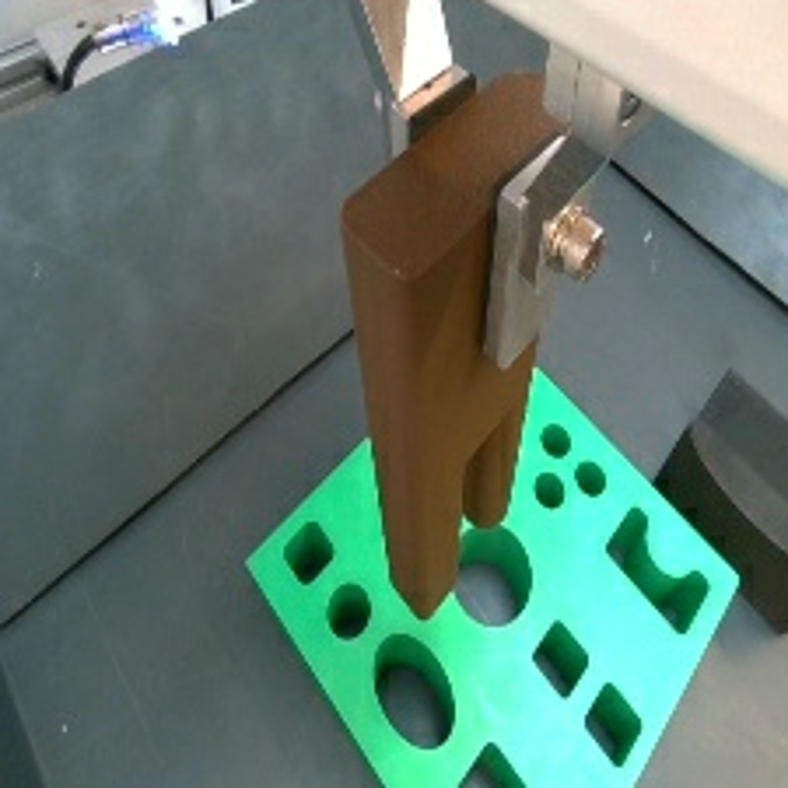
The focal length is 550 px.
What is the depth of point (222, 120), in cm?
41.1
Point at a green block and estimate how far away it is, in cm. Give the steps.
Position in the image: (348, 579)
Edge pixels: (365, 756), (647, 484)
Size in the image = √((647 - 365)² + (756 - 484)²) = 392 px
True size ≈ 23.2 cm
Depth = focal length × true size / size in the image = 550 × 23.2 / 392 = 32.6 cm
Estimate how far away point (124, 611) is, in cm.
38.0
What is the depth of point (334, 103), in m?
0.459
